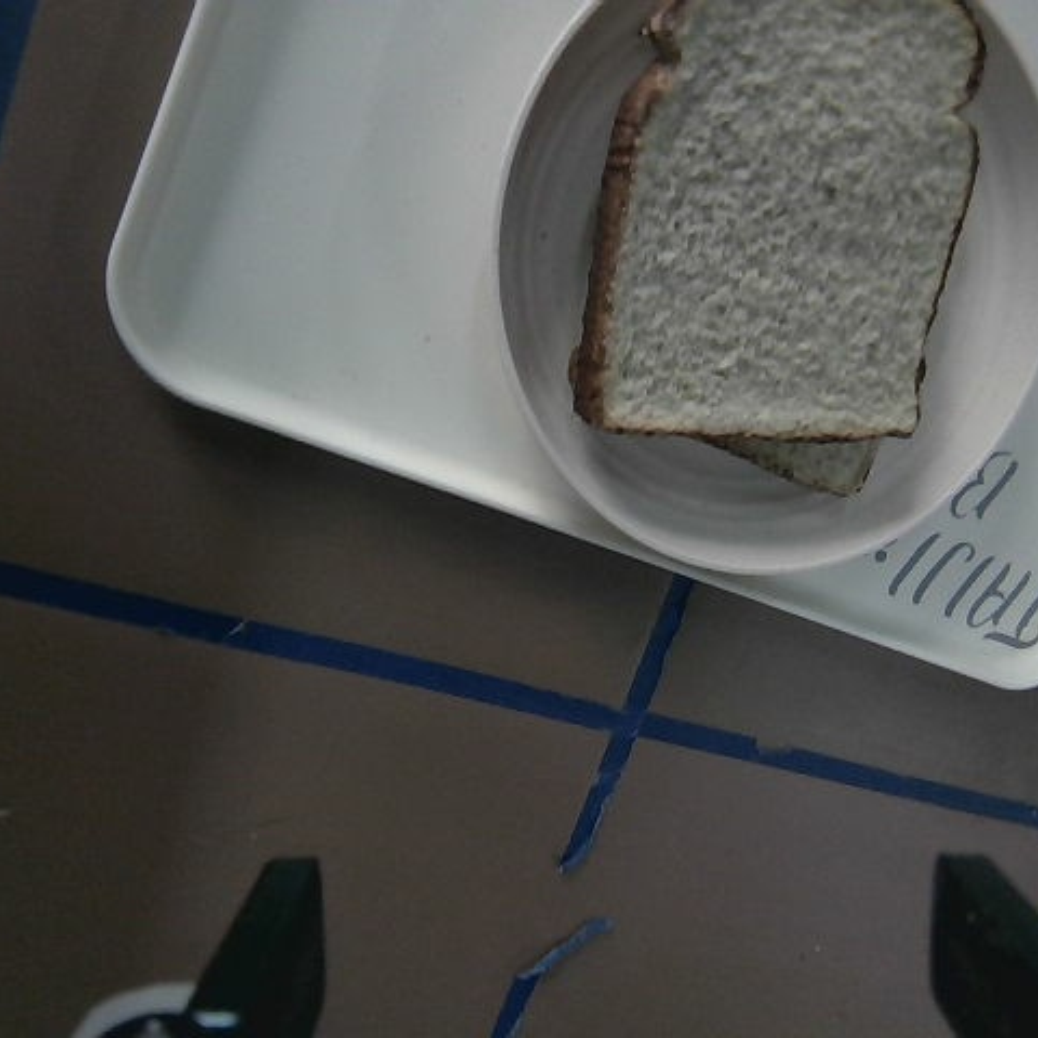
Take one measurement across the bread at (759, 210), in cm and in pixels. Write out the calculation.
Actual size ≈ 10.6 cm
Edge pixels: (601, 184), (953, 244)
Apparent size = √((953 − 601)² + (244 − 184)²) = 357 px
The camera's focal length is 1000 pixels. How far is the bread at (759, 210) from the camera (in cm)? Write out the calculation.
Depth = focal length × actual size ÷ apparent size = 1000 × 10.6 ÷ 357 = 29.7 cm
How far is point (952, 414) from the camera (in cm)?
35.7
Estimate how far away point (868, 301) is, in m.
0.296
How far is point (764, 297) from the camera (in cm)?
29.0
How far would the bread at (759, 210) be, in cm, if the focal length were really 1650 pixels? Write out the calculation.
Depth = focal length × actual size ÷ apparent size = 1650 × 10.6 ÷ 357 = 49.0 cm
